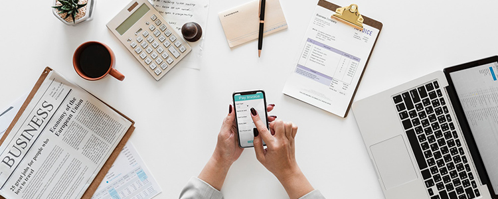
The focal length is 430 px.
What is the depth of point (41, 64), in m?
1.044
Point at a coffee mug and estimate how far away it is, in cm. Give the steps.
Location: (95, 62)
Endpoints: (74, 52), (123, 75)
Span in pixels = sqrt((123 - 74)**2 + (75 - 52)**2) = 54 px
True span ~ 12.5 cm
Distance from the camera = focal length * true span / span in pixels = 430 * 12.5 / 54 = 99.5 cm
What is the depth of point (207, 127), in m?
1.051
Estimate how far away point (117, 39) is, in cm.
104.4
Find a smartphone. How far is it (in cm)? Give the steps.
Location: (246, 115)
Endpoints: (245, 147), (251, 91)
Span in pixels = sqrt((251 - 245)**2 + (147 - 91)**2) = 56 px
True span ~ 13.0 cm
Distance from the camera = focal length * true span / span in pixels = 430 * 13.0 / 56 = 99.8 cm
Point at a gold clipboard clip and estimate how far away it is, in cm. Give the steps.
Location: (350, 16)
Endpoints: (336, 9), (362, 22)
Span in pixels = sqrt((362 - 336)**2 + (22 - 9)**2) = 29 px
True span ~ 7.1 cm
Distance from the camera = focal length * true span / span in pixels = 430 * 7.1 / 29 = 105.3 cm
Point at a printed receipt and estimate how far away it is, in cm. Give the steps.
Location: (331, 62)
Endpoints: (315, 105), (345, 24)
Span in pixels = sqrt((345 - 315)**2 + (105 - 24)**2) = 86 px
True span ~ 21.0 cm
Distance from the camera = focal length * true span / span in pixels = 430 * 21.0 / 86 = 105.0 cm
